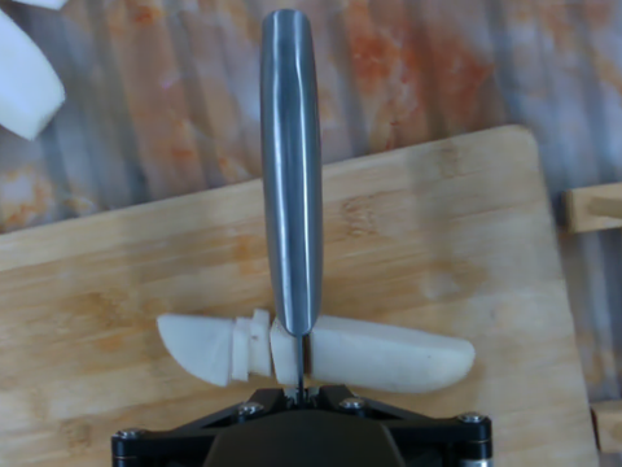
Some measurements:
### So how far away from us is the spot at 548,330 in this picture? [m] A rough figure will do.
0.29 meters

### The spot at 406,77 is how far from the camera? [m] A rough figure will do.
0.31 meters

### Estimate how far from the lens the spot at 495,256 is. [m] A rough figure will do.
0.29 meters

